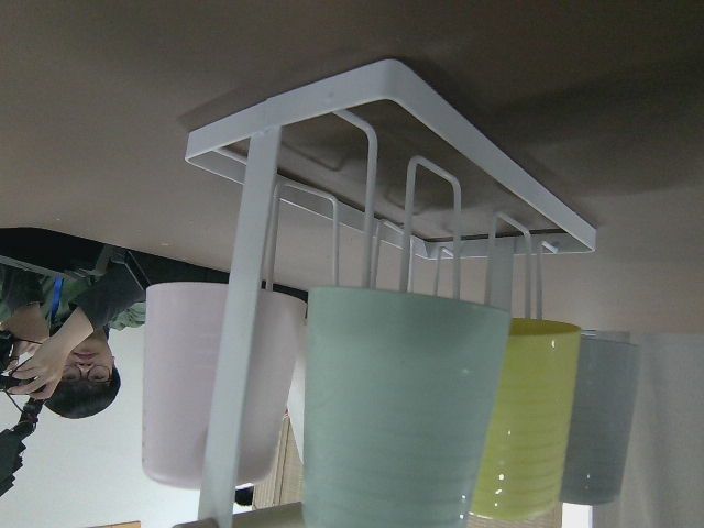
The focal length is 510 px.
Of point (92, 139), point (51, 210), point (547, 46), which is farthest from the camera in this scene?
point (51, 210)

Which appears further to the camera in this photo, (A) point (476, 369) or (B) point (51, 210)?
(B) point (51, 210)

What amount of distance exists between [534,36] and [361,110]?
0.076 metres

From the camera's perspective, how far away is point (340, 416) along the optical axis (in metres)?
0.170

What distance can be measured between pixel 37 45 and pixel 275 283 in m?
0.576

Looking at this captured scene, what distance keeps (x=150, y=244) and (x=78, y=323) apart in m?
0.792

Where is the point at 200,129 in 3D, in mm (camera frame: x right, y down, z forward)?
(-74, -67, 249)

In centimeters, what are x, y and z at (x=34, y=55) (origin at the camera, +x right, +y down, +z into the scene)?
(-12.4, -8.3, 19.9)

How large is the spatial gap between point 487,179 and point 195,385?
177 millimetres

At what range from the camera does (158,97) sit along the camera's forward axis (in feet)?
0.728

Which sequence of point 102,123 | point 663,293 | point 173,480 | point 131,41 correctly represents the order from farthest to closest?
point 663,293
point 102,123
point 173,480
point 131,41

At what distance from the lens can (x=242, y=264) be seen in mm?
206

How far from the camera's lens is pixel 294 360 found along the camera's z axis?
0.247 meters

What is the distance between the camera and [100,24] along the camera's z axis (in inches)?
6.87

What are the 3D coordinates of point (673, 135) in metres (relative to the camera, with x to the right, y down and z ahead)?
(0.129, -0.053, 0.204)

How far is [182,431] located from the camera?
8.47 inches

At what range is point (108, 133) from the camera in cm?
26.9

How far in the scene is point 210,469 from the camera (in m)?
0.195

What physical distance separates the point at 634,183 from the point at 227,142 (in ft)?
0.652

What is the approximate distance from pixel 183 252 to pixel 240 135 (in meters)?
0.400

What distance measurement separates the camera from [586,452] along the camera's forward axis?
254 mm

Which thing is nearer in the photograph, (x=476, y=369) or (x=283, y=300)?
(x=476, y=369)

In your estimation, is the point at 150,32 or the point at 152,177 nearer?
the point at 150,32
